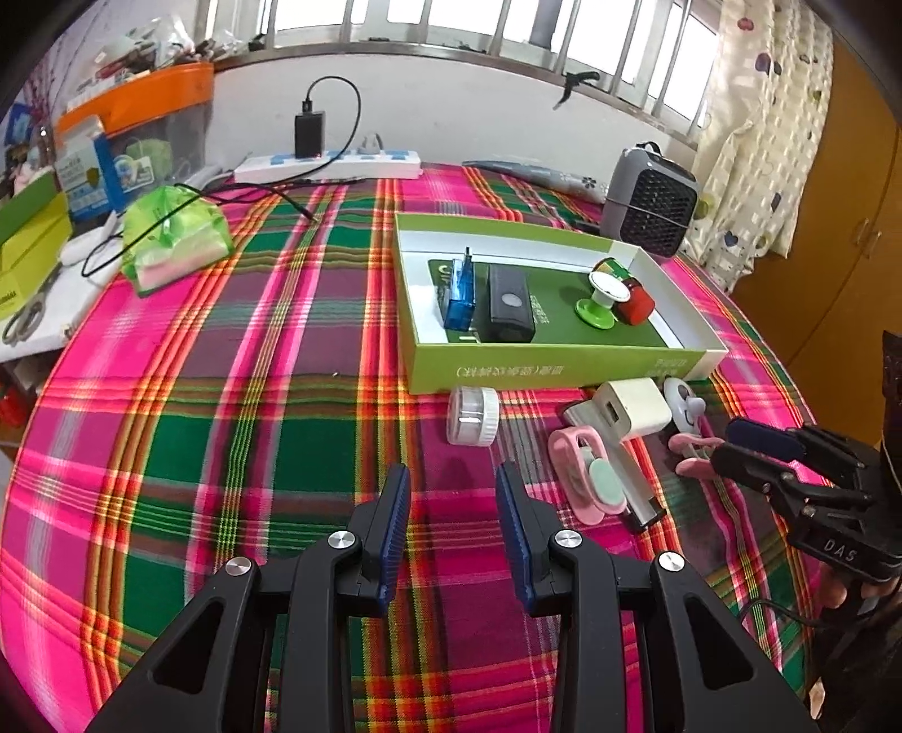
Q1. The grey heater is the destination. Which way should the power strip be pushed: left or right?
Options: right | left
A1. right

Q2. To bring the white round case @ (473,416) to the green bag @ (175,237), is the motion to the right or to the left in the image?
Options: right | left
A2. left

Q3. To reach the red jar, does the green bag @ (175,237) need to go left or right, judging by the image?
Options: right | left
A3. right

